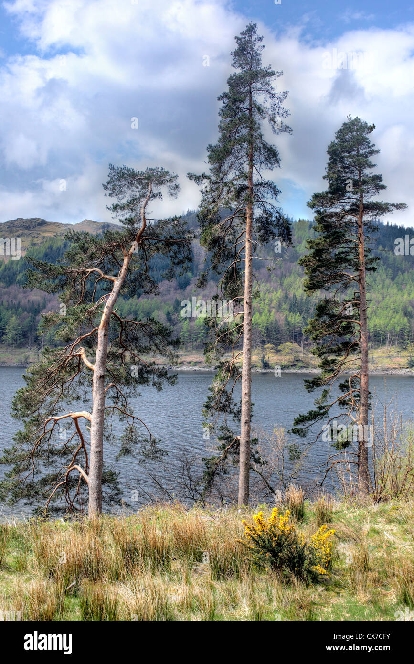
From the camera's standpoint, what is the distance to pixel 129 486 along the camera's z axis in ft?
67.3

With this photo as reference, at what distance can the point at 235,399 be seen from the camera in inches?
1831

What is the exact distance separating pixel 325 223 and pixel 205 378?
61.1 m

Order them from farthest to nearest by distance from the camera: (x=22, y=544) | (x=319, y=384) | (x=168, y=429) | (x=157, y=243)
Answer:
(x=168, y=429)
(x=319, y=384)
(x=157, y=243)
(x=22, y=544)

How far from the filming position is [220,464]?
13.8 m

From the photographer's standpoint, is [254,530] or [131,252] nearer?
[254,530]

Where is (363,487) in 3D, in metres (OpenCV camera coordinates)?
(3.90, 3.87, 9.18)

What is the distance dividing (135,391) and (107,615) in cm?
1015

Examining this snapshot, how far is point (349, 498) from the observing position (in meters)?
8.28

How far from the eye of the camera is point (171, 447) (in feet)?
88.8

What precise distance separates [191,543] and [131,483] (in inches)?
697

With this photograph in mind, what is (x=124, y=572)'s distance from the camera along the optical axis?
4.28 metres

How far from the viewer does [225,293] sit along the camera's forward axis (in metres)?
13.6

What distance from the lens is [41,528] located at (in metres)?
5.71

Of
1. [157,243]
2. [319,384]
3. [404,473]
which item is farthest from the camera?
[319,384]

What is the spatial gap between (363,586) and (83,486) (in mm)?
14112

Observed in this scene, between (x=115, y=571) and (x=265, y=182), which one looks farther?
(x=265, y=182)

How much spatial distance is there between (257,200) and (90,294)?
6.56 meters

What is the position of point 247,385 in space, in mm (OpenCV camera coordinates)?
(1269, 1699, 11656)

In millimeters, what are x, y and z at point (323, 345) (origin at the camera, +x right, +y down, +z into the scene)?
(4756, 534, 14984)

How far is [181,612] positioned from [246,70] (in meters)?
14.7

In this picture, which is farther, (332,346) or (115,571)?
(332,346)

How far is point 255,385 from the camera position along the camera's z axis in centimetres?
6128
